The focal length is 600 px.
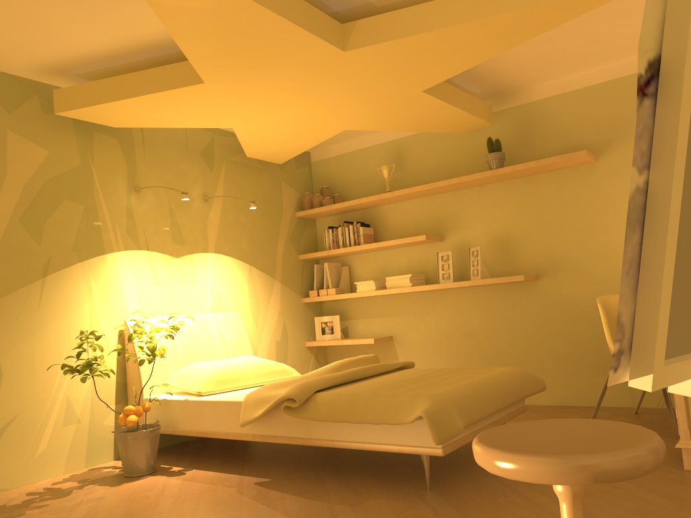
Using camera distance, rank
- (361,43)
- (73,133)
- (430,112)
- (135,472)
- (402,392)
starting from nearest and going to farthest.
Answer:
1. (402,392)
2. (361,43)
3. (135,472)
4. (73,133)
5. (430,112)

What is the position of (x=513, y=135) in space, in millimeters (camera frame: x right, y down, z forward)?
(1312, -965, 4665)

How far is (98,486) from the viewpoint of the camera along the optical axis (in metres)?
3.21

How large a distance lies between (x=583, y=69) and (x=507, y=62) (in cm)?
66

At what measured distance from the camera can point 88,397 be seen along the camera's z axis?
12.2 ft

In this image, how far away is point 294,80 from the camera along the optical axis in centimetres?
341

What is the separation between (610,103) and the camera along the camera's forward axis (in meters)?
4.25

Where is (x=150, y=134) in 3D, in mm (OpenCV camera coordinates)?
(-1415, -905, 4351)

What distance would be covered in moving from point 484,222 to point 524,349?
40.9 inches

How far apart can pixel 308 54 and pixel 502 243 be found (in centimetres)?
234

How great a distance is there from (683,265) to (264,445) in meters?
3.65

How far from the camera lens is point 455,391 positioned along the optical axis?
8.93ft

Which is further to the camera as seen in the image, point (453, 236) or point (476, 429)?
point (453, 236)

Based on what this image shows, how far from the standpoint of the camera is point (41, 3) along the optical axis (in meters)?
2.85

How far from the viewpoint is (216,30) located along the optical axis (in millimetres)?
2743

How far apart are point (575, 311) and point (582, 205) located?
777 millimetres

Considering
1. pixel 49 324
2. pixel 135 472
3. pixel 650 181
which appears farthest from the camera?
pixel 49 324

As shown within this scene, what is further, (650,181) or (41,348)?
(41,348)

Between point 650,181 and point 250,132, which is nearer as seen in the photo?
point 650,181

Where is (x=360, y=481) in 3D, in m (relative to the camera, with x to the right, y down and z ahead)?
(0.07, 1.07, 2.88)

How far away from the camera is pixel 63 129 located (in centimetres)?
381

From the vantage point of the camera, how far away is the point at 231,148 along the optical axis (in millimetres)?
4994

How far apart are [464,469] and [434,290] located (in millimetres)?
2165
